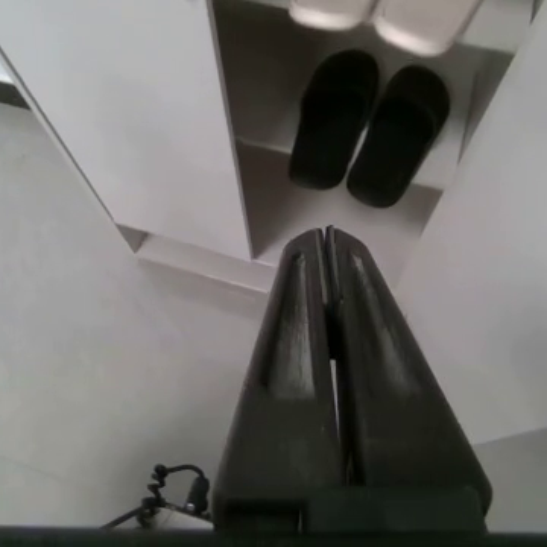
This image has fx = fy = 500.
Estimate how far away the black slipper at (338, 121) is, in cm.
71.5
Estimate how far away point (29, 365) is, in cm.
101.6
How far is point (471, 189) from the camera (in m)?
0.540
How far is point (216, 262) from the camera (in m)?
1.060
